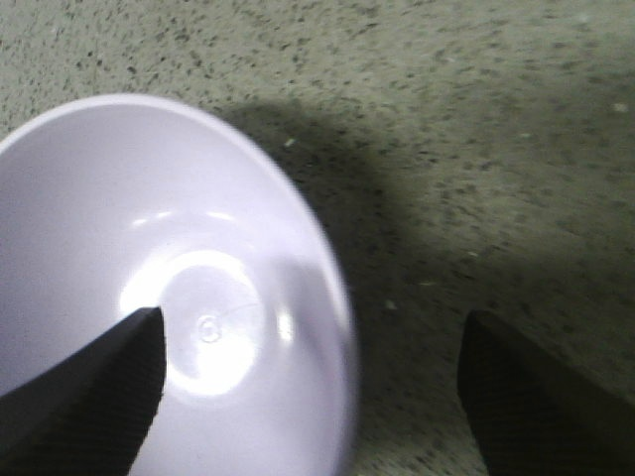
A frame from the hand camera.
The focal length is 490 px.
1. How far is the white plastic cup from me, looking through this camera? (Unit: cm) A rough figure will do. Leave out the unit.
16
